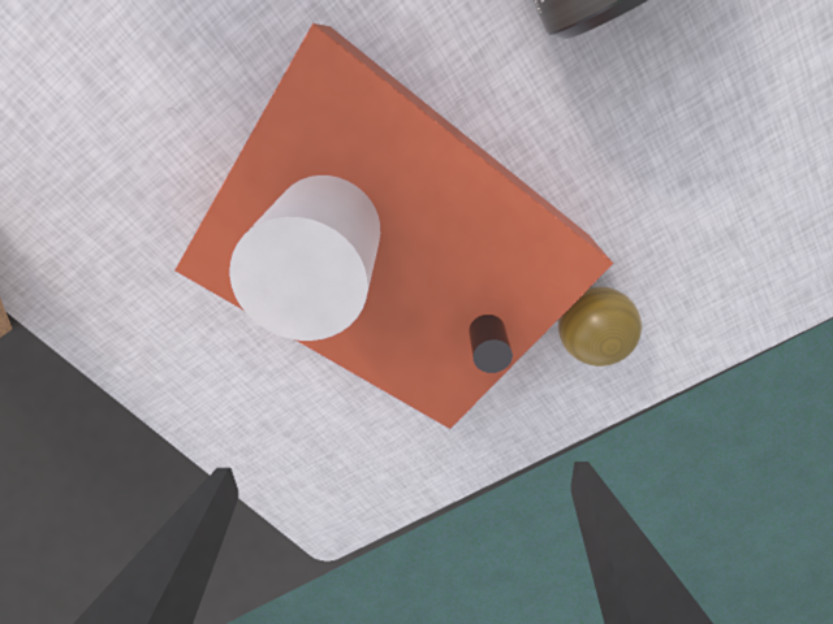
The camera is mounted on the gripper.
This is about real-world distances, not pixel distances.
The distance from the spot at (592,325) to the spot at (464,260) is 3 in.
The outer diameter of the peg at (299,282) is 2 in.
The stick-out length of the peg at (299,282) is 2 in.
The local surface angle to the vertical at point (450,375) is 90 degrees.
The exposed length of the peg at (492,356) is 1 in.
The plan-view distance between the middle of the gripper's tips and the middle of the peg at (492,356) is 2 in.
